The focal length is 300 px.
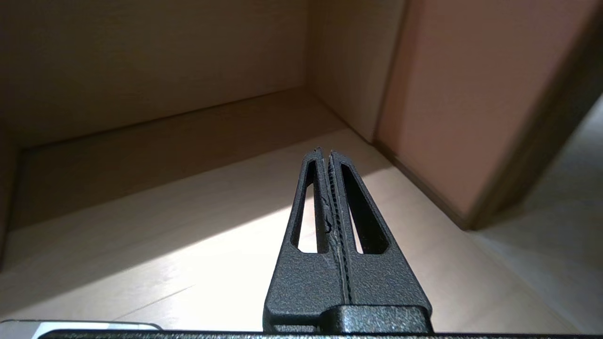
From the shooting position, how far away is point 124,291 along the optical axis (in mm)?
741

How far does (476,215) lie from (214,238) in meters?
0.751

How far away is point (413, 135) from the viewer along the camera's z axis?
0.853 m

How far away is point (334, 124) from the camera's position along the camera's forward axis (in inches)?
48.07

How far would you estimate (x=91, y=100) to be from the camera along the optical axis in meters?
1.165

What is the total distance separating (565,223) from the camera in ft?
3.089

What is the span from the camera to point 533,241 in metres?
0.891

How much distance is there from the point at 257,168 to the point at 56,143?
759 millimetres

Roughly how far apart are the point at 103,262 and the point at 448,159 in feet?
3.118

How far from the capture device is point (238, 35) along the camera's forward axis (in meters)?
1.165

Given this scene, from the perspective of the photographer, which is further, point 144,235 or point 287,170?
point 287,170

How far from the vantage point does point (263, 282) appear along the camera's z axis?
0.775 metres

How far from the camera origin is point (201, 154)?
109.7cm

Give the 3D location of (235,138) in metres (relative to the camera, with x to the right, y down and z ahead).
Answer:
(-0.252, -0.120, 1.157)

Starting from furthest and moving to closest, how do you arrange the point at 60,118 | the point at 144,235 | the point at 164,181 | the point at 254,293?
the point at 60,118, the point at 164,181, the point at 144,235, the point at 254,293

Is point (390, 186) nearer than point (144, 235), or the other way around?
point (144, 235)

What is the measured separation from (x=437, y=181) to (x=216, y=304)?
0.704 meters

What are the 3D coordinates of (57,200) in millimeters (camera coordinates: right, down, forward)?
(-753, 92, 931)

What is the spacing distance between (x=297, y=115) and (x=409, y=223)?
0.618 m

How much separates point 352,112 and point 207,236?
0.644 meters

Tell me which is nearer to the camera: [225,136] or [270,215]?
[270,215]

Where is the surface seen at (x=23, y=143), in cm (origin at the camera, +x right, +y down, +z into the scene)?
(-104.6, -10.2, 113.6)

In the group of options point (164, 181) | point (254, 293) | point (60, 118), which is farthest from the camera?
point (60, 118)
